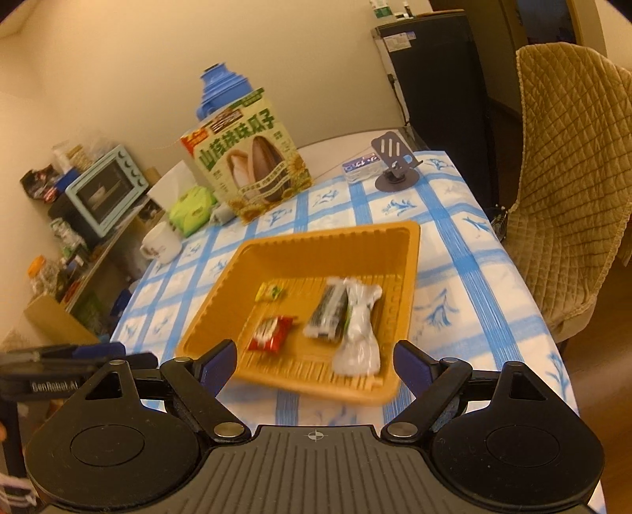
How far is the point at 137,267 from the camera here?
1298 mm

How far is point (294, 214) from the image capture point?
1.952 ft

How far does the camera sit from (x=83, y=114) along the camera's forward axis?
3.332 feet

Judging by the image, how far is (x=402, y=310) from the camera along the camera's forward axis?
0.255m

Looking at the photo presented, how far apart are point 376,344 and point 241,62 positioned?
1216mm

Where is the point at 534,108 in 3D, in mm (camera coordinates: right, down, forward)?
(559, -419, 509)

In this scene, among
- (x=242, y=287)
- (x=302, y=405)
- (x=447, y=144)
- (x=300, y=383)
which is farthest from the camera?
(x=447, y=144)

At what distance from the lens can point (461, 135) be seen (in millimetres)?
827

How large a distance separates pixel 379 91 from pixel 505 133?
1.634 meters

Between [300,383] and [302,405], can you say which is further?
[302,405]

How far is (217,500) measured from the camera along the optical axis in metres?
0.037

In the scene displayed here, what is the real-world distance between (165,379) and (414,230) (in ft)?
0.979

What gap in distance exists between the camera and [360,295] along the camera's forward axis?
0.341m

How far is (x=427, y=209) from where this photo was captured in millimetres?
433

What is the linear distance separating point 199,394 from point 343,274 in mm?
344

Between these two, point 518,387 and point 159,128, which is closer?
point 518,387

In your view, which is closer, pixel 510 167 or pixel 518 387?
pixel 518 387

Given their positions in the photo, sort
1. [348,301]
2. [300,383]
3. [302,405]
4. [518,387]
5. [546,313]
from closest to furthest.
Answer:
[518,387]
[300,383]
[302,405]
[348,301]
[546,313]

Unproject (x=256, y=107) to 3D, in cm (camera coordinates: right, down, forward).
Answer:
(-11.6, -32.7, 51.1)

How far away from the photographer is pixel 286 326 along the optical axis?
363 mm

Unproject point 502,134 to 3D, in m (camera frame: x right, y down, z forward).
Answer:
(1.566, -1.159, 1.910)

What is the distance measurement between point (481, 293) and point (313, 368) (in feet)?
0.689

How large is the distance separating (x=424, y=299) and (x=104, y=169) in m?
1.471
